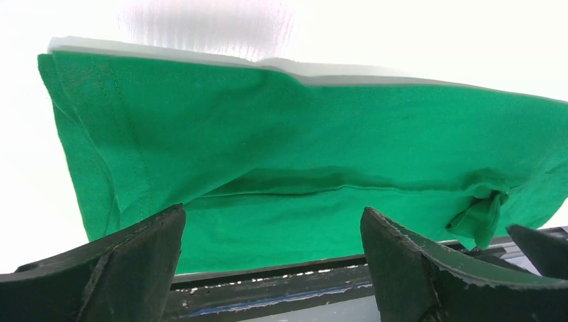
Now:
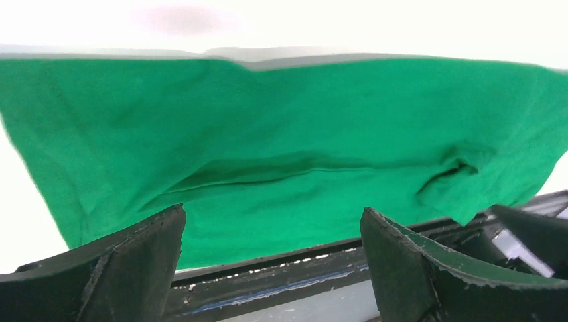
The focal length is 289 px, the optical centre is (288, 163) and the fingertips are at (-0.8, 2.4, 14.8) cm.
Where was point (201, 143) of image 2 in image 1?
[245, 151]
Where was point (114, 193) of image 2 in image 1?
[149, 193]
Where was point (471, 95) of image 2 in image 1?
[502, 126]
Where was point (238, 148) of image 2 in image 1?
[277, 159]
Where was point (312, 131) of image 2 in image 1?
[349, 148]
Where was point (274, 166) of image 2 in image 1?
[307, 178]
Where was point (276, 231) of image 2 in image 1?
[289, 243]
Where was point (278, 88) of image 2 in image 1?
[325, 104]
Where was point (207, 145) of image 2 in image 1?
[251, 153]
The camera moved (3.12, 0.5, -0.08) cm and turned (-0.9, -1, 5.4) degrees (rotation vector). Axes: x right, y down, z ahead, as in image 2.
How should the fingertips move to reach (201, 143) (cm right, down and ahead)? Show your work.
In image 1: (245, 151)
Lens distortion: small
With the camera's turn undone = (245, 151) rotated by (0.9, 1, -5.4) degrees = (249, 150)
Shift in x = 249 − 201 = 48 px
Pixels from centre = 249 − 288 = -39 px
Depth = (focal length × move right − pixels from centre × move ahead) ÷ shift = (289 × 3.12 − (-39) × (-0.08)) ÷ 48 = (901.68 − 3.12) ÷ 48 = 898.56 ÷ 48 = 18.7 cm
Right of the camera = (x − centre x) × depth ÷ focal length = (201 − 288) × 18.7 ÷ 289 = -5.6 cm
Down from the camera = (y − centre y) × depth ÷ focal length = (143 − 163) × 18.7 ÷ 289 = -1.3 cm
From the fingertips = (right, down, depth) − fingertips = (-5.6, -1.3, 18.7) − (-0.8, 2.4, 14.8) = (-4.8, -3.7, 3.9) cm
Between the fingers? no
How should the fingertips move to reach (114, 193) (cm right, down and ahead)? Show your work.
In image 1: (149, 193)
Lens distortion: small
With the camera's turn undone = (149, 193) rotated by (0.9, 1, -5.4) degrees = (159, 201)
Shift in x = 159 − 114 = 45 px
Pixels from centre = 159 − 288 = -129 px
Depth = (focal length × move right − pixels from centre × move ahead) ÷ shift = (289 × 3.12 − (-129) × (-0.08)) ÷ 45 = (901.68 − 10.32) ÷ 45 = 891.36 ÷ 45 = 19.8 cm
Right of the camera ≈ -12.1 cm
Down from the camera ≈ 2.1 cm
From the fingertips = (right, down, depth) − fingertips = (-12.1, 2.1, 19.8) − (-0.8, 2.4, 14.8) = (-11.3, -0.3, 5.0) cm
Between the fingers? no
